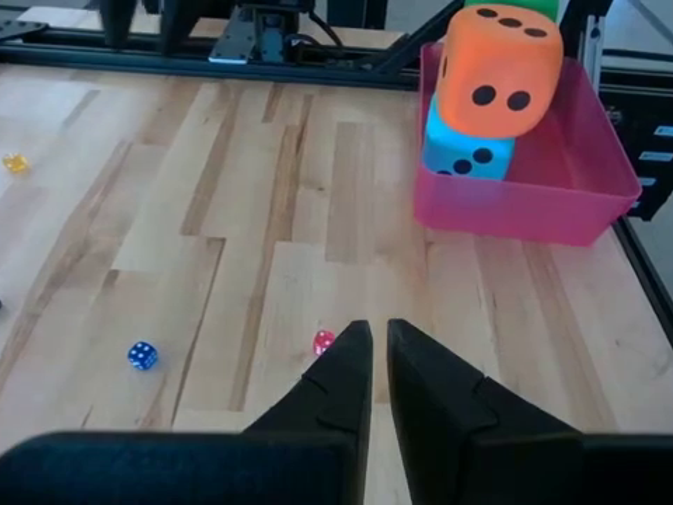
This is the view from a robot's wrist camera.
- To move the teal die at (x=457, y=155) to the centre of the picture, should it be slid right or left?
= left
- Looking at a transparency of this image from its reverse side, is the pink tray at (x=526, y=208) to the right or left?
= left
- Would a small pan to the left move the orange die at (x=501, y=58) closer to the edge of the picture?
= yes
